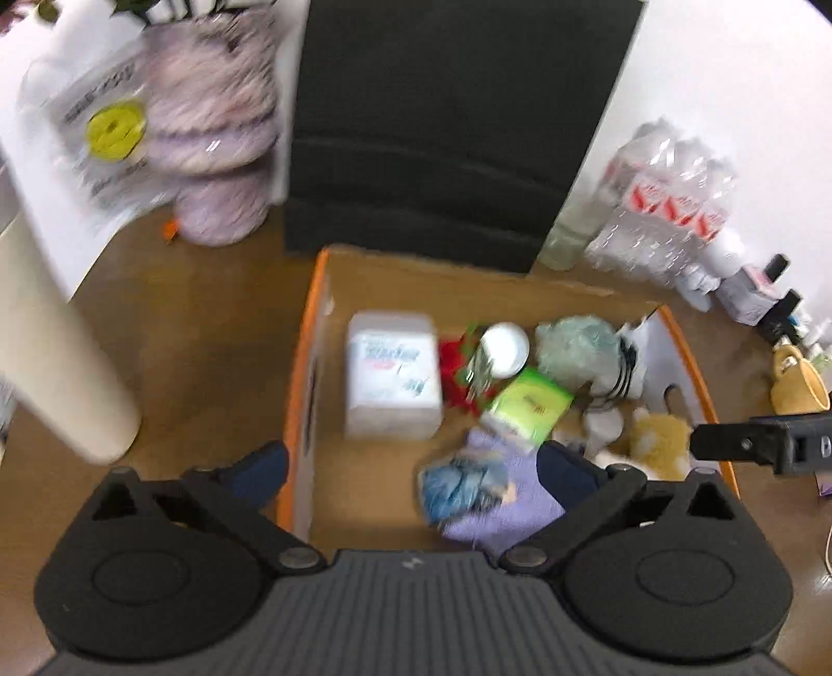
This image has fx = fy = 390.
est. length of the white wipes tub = 9.2 centimeters
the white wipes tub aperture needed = 6.5 centimeters
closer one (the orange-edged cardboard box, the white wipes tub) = The orange-edged cardboard box
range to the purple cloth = 22.9 centimeters
